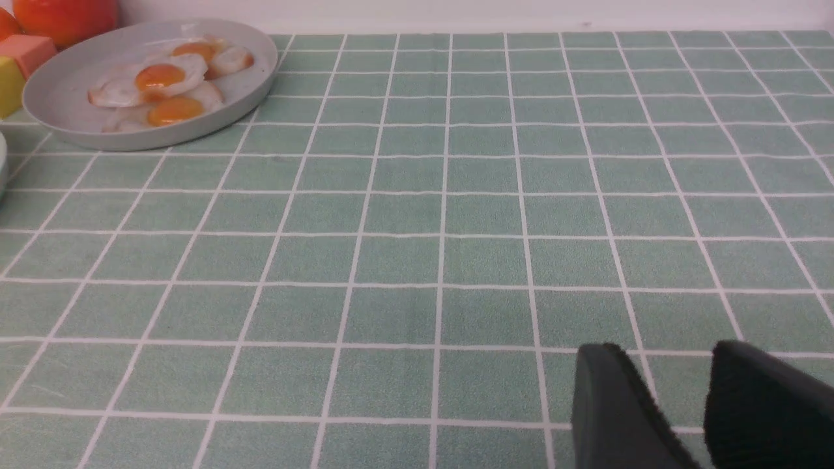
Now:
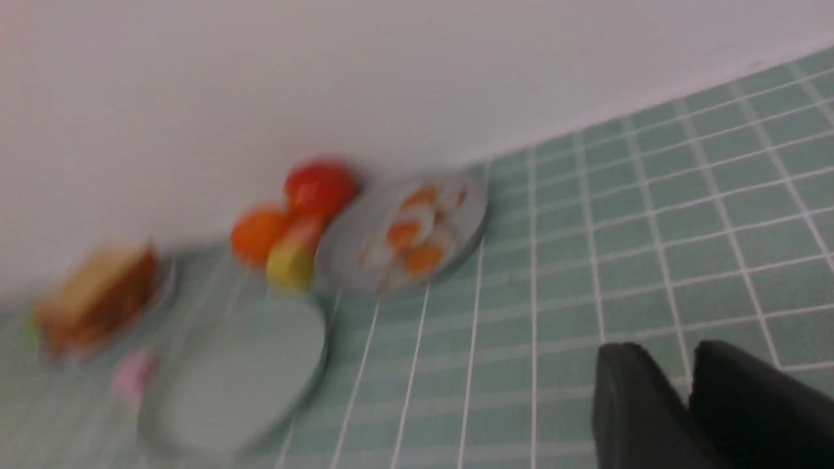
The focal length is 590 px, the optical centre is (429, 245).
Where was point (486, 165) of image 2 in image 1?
[288, 40]
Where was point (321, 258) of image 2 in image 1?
[38, 80]
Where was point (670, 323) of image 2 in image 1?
[436, 234]
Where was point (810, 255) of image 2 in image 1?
[588, 198]
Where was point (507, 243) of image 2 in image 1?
[285, 120]
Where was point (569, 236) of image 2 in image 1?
[357, 129]
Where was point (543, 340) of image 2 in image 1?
[292, 226]
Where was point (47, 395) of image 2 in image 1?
out of view
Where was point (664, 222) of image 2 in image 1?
[459, 138]
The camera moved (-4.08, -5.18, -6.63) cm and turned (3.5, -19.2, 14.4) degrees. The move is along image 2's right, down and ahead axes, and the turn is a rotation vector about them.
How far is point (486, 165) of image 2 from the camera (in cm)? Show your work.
Same point in image 1: (288, 40)
Lens distortion: small
Without the rotation = (288, 40) rotated by (-3.5, 19.2, -14.4) degrees = (448, 101)
Parallax in y = 101 - 165 = -64 px
Pixels from centre = 101 - 245 = -144 px
Depth = (focal length · move down - pixels from centre · move ahead) / parallax = (590 · (-5.18) - (-144) · (-6.63)) / (-64) = (-3056.2 - 954.72) / (-64) = -4010.92 / (-64) = 62.7 cm
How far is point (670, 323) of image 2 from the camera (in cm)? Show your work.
Same point in image 1: (436, 234)
Lens distortion: small
Without the rotation = (436, 234) rotated by (-3.5, 19.2, -14.4) degrees = (642, 243)
Parallax in y = 243 - 323 = -80 px
Pixels from centre = 243 - 245 = -2 px
Depth = (focal length · move down - pixels from centre · move ahead) / parallax = (590 · (-5.18) - (-2) · (-6.63)) / (-80) = (-3056.2 - 13.26) / (-80) = -3069.46 / (-80) = 38.4 cm
